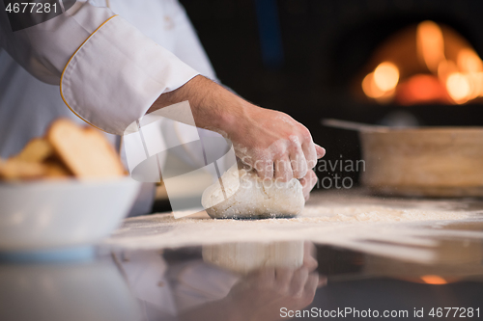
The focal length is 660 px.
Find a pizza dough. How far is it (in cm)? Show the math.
Position in the image: (252, 197)
Endpoints: (202, 196), (303, 198)
Size in the image = sqrt((303 - 202)**2 + (198 - 196)**2) = 101 px
Actual size ~ 16.6 cm
Distance from the camera = focal length * actual size / size in the image = 660 * 16.6 / 101 = 108.5 cm
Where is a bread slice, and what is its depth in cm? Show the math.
Position in the image: (84, 150)
Endpoints: (50, 127), (123, 174)
Size in the image = sqrt((123 - 50)**2 + (174 - 127)**2) = 87 px
Actual size ~ 9.2 cm
Distance from the camera = focal length * actual size / size in the image = 660 * 9.2 / 87 = 69.8 cm
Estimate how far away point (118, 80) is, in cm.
99.1
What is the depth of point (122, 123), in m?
1.018
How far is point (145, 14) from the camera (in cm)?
148.9
